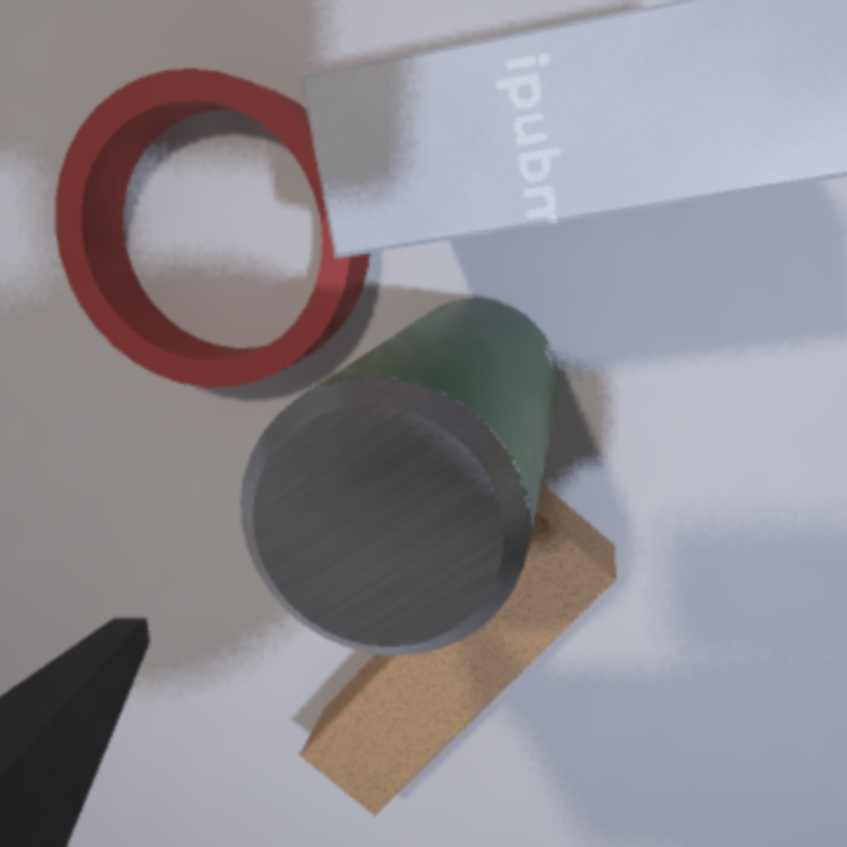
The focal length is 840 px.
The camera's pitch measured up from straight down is 19°.
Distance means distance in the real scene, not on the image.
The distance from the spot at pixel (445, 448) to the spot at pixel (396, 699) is 0.16 m.
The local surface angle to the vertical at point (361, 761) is 90°.
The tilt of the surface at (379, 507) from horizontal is 0°.
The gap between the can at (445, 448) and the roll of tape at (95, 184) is 0.02 m.
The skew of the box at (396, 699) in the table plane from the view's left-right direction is 51°.
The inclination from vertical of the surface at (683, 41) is 90°.
